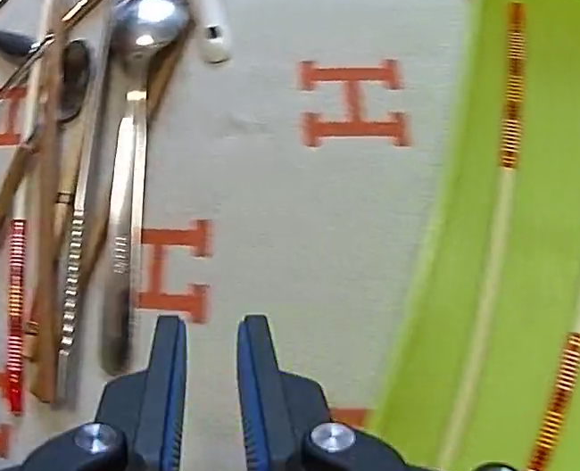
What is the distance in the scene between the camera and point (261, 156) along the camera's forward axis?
234 millimetres

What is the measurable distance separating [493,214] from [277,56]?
122mm

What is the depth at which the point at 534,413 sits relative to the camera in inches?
7.61

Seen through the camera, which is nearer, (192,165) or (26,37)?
(192,165)

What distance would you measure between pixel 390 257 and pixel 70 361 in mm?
140

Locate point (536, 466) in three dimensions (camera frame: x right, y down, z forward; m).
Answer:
(0.100, 0.092, 0.187)

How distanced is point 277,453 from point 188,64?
0.693 feet

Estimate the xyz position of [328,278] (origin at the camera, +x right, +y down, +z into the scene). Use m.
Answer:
(0.016, 0.017, 0.217)

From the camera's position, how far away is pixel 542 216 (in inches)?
8.40

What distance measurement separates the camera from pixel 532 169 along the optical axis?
219 mm

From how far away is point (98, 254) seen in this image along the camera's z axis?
0.748ft

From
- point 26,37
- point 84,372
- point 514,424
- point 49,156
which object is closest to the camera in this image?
point 514,424

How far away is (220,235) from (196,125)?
0.176 feet

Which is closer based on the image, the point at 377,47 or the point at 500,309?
the point at 500,309

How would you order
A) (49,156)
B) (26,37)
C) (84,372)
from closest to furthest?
(84,372) < (49,156) < (26,37)

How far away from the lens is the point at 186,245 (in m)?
0.226

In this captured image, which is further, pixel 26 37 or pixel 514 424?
pixel 26 37

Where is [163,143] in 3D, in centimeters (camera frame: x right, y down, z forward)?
(-5.7, -4.2, 24.0)

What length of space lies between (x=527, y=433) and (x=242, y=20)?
22.8 cm

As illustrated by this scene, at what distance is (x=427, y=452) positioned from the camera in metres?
0.194

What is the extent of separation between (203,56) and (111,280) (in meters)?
0.115

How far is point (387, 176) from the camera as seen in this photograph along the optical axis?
22.7cm

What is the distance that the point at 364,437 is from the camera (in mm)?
84
